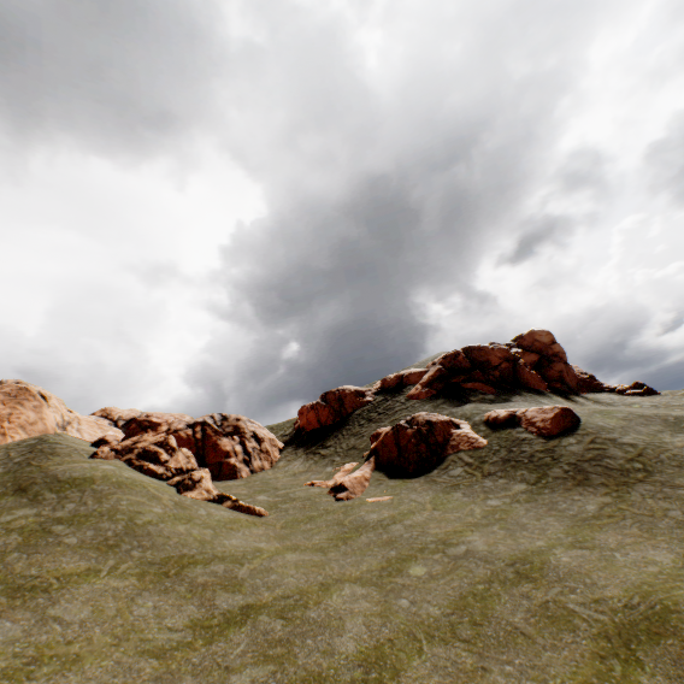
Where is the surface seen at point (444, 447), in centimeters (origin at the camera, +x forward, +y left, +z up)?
(2359, -631, -661)

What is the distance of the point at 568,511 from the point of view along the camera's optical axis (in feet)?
50.0

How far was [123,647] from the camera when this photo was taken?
27.7ft

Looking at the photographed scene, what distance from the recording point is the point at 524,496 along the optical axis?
1719 cm

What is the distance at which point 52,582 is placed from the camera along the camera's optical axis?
1037 centimetres

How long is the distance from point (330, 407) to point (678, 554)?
2789 centimetres

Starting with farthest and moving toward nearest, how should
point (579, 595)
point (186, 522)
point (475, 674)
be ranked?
1. point (186, 522)
2. point (579, 595)
3. point (475, 674)

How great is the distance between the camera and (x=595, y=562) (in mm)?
11259

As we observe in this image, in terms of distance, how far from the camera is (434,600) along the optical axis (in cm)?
1047

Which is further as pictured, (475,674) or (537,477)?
(537,477)

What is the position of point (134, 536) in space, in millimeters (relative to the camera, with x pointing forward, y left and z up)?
(13203, 7363, -6964)

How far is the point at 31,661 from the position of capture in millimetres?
7650

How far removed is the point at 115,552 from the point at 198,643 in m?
5.32

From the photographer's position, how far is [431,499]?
18.7 m

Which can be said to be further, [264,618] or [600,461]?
[600,461]

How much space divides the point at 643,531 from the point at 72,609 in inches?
687

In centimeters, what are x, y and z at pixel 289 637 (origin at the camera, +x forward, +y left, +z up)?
(910, 128, -727)

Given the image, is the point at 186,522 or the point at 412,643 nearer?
the point at 412,643

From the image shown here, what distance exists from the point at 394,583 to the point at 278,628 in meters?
3.81

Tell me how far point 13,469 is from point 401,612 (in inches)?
767

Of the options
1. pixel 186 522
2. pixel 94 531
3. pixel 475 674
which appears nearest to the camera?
pixel 475 674

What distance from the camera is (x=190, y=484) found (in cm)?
1943

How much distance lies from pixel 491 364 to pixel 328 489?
60.0 feet
